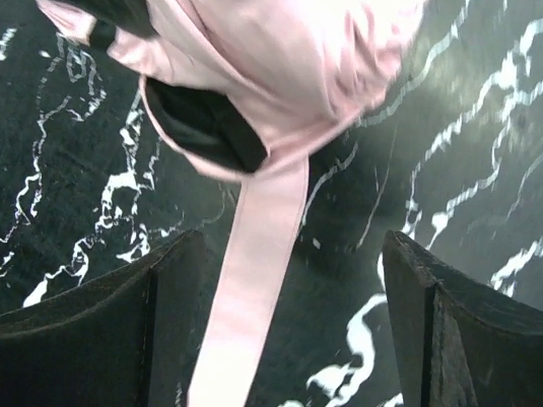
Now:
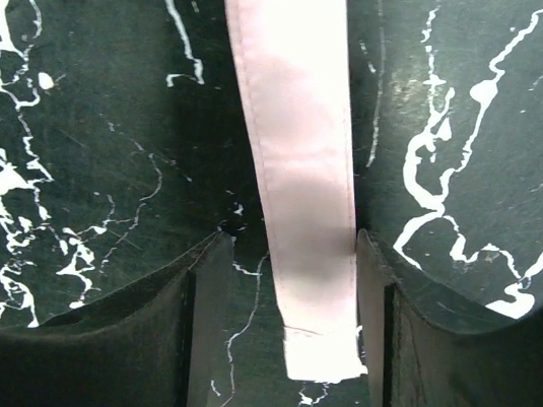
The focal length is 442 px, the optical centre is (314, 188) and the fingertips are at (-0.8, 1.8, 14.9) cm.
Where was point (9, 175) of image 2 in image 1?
[129, 176]
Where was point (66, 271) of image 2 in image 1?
[123, 256]
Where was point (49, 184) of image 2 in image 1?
[149, 191]
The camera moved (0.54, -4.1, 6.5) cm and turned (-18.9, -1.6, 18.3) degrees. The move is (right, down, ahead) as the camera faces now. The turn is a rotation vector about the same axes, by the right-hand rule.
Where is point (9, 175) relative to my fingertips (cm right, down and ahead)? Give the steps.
Match in image 1: (129, 176)
Lens distortion: small
Corrected for the turn = (129, 176) rotated by (18.9, 1.6, -18.3) degrees = (118, 88)
Disparity in x = 118 - 9 = 109 px
Pixels from centre = 118 - 314 = -196 px
Depth = (focal length · move right - pixels from centre · move ahead) / disparity = (442 · 0.54 - (-196) · 6.5) / 109 = (238.68 - (-1274)) / 109 = 1512.68 / 109 = 13.9 cm
Right of the camera = (x - centre x) · depth / focal length = (9 - 314) · 13.9 / 442 = -9.6 cm
Down from the camera = (y - centre y) · depth / focal length = (175 - 188) · 13.9 / 442 = -0.4 cm
Offset = (right, down, depth) - fingertips = (-9.6, -0.4, 13.9) - (-0.8, 1.8, 14.9) = (-8.8, -2.2, -1.0) cm
If I closed now, would that point be between the fingertips? no
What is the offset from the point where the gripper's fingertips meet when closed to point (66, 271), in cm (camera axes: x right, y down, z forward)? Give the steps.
Match in image 1: (123, 256)
Lens distortion: small
Corrected for the turn = (123, 256) rotated by (18.9, 1.6, -18.3) degrees = (148, 165)
Disparity in y = 165 - 271 = -106 px
Pixels from centre = 165 - 188 = -23 px
Depth = (focal length · move down - pixels from centre · move ahead) / disparity = (442 · (-4.1) - (-23) · 6.5) / (-106) = (-1812.2 - (-149.5)) / (-106) = -1662.7 / (-106) = 15.7 cm
Right of the camera = (x - centre x) · depth / focal length = (66 - 314) · 15.7 / 442 = -8.8 cm
Down from the camera = (y - centre y) · depth / focal length = (271 - 188) · 15.7 / 442 = 2.9 cm
Offset = (right, down, depth) - fingertips = (-8.8, 2.9, 15.7) - (-0.8, 1.8, 14.9) = (-8.0, 1.1, 0.8) cm
If I closed now, would that point be between the fingertips? no
